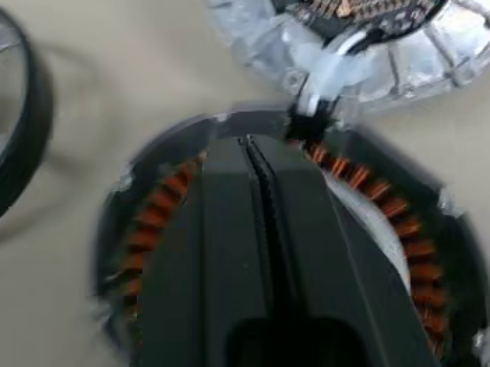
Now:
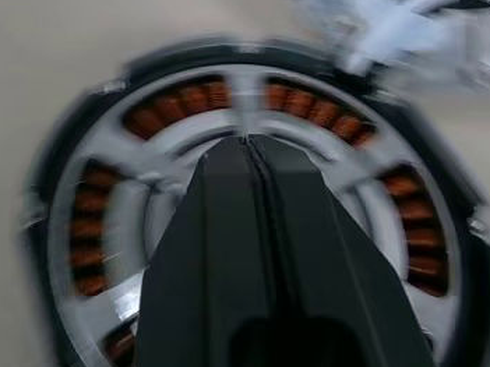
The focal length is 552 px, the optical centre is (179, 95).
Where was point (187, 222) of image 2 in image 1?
on the gripper
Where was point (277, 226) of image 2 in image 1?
on the gripper
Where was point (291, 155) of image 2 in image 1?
on the gripper
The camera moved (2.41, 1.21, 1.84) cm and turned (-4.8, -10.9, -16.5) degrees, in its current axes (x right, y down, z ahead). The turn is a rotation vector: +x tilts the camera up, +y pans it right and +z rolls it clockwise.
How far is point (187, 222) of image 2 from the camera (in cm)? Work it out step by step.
Match in image 1: it moves with the camera, so can't triangulate
Depth by eye: about 7.1 cm
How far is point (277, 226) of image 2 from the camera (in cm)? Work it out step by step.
Match in image 1: it moves with the camera, so can't triangulate
Depth by eye: about 6.9 cm
